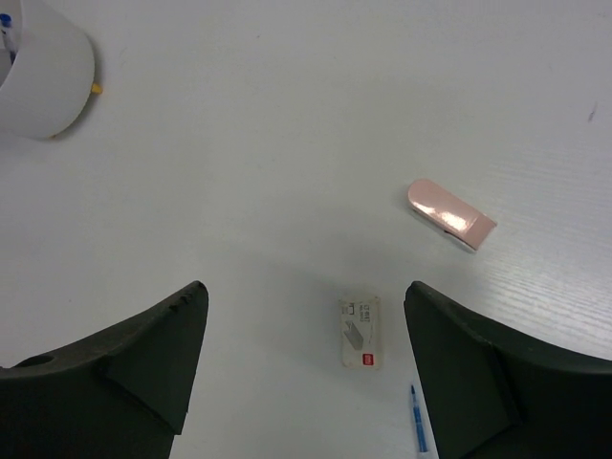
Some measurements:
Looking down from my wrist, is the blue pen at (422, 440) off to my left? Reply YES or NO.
NO

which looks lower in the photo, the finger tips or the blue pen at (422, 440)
the blue pen at (422, 440)

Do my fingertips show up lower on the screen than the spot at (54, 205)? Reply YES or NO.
YES

